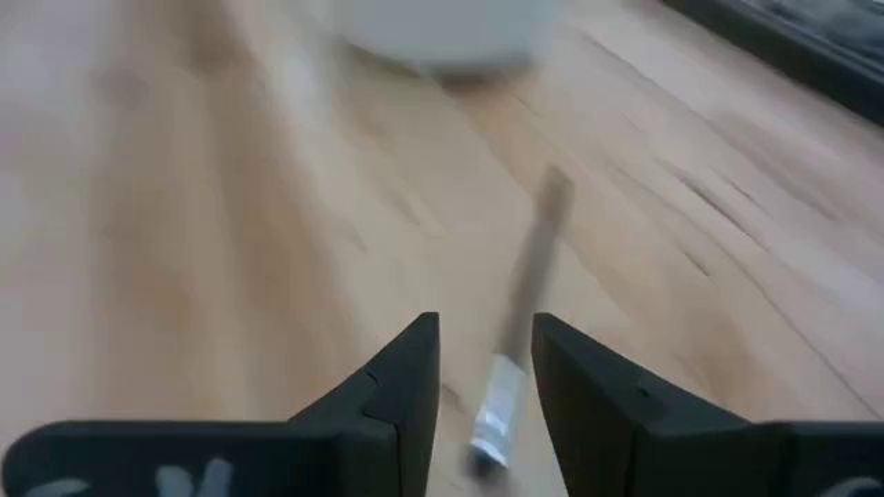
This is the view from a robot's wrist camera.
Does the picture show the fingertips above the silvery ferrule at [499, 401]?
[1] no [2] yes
[2] yes

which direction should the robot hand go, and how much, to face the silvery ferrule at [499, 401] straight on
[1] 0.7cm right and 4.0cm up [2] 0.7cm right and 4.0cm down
[2] 0.7cm right and 4.0cm down

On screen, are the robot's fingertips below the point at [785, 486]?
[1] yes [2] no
[2] no

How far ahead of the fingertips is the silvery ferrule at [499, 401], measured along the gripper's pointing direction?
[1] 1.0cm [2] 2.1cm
[2] 2.1cm

